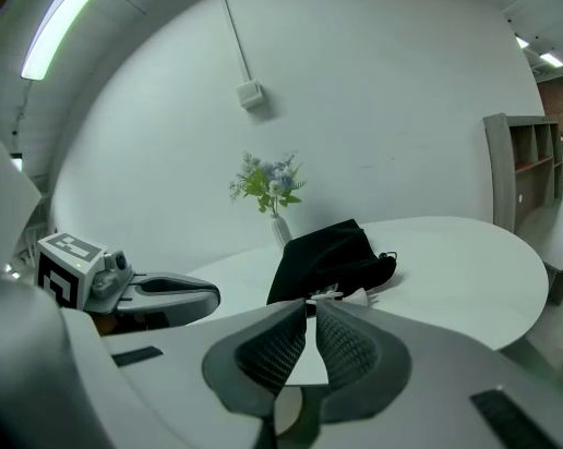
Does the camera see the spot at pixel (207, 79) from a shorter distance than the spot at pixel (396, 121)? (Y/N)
N
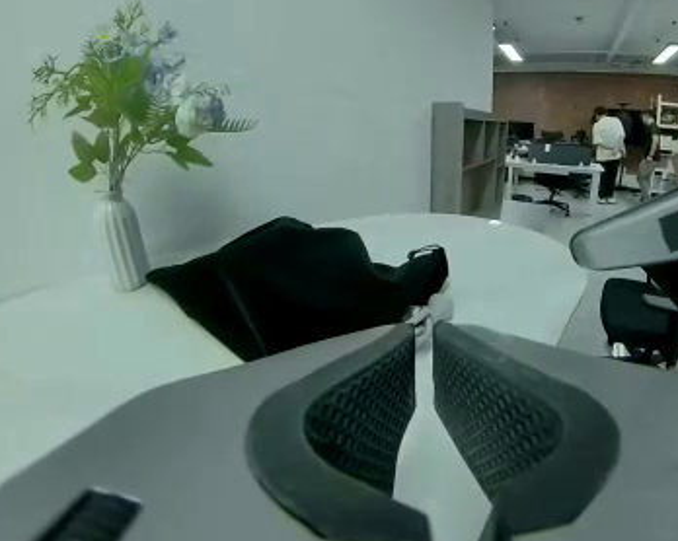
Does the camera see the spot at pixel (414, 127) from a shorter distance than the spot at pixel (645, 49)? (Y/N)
Y
